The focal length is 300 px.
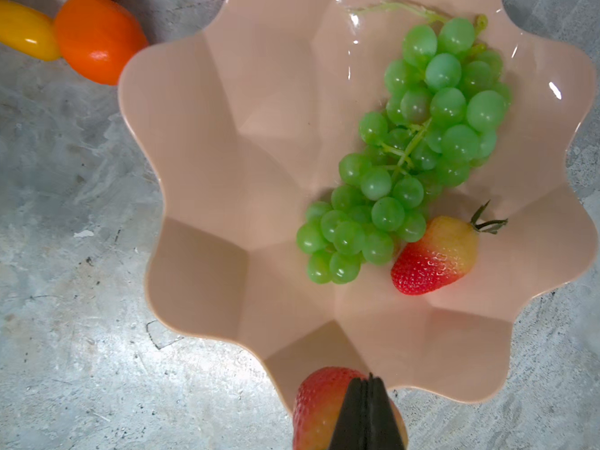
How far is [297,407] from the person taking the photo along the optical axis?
113 millimetres

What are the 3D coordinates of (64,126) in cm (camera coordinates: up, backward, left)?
(5.7, -22.0, 14.2)

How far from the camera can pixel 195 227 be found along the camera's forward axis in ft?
0.58

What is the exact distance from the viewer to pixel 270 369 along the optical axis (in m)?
0.17

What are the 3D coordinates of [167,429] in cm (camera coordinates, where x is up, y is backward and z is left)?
(-13.4, -23.5, 8.9)

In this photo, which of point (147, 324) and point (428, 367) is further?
point (147, 324)

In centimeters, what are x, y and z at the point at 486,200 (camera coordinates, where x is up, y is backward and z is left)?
(1.6, -18.8, -12.9)

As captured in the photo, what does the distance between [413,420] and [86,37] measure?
0.32m

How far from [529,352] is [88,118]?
14.16 inches

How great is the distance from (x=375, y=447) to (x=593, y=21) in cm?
32.2

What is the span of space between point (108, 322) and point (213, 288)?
0.10 metres

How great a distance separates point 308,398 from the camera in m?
0.11

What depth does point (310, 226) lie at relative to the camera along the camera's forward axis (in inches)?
7.37

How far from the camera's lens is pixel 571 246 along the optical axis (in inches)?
5.96

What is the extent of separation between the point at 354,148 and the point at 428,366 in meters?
0.14

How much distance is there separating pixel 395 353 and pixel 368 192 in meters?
0.09

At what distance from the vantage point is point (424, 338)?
0.18 metres

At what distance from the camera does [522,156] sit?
0.17 m

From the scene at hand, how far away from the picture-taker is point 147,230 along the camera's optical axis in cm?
22.4

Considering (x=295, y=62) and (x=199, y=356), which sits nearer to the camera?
(x=295, y=62)

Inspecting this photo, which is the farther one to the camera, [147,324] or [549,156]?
[147,324]
